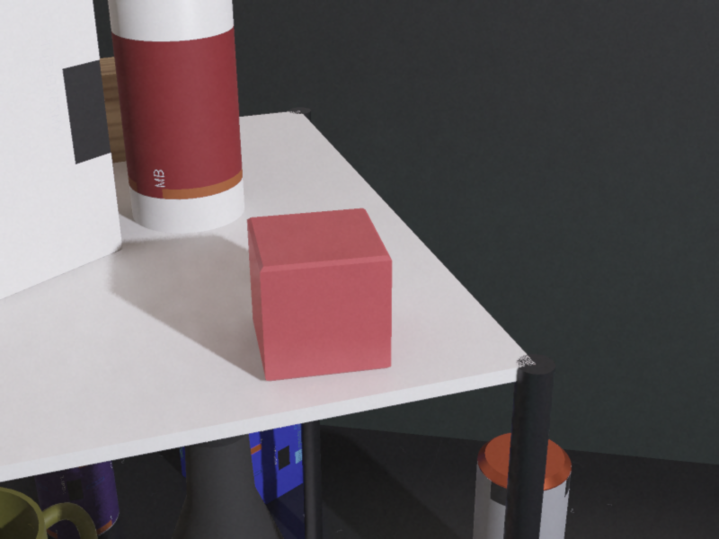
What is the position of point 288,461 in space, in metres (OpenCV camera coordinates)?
(-0.052, 0.141, 0.748)

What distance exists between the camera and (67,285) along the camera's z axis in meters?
0.379

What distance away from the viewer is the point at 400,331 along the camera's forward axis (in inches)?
13.63

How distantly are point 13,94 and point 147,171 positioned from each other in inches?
2.92

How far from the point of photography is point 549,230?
1069 millimetres

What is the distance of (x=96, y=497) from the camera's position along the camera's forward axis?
0.699 metres

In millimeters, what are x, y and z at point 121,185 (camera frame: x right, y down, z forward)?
(-110, -39, 469)

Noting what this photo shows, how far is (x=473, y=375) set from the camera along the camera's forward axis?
32.0cm

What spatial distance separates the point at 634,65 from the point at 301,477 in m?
0.516

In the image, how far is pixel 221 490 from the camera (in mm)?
455

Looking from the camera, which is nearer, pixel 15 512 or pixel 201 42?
pixel 201 42

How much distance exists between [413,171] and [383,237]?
2.164 ft

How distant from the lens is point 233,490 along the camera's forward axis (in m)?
0.457

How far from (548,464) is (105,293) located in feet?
0.978

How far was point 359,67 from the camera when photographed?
3.373 ft

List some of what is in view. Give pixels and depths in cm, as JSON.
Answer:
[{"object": "block", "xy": [320, 294], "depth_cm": 30.7}]

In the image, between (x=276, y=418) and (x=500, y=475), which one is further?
(x=500, y=475)

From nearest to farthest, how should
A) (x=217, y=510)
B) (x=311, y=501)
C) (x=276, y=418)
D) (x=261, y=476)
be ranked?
(x=276, y=418)
(x=217, y=510)
(x=311, y=501)
(x=261, y=476)
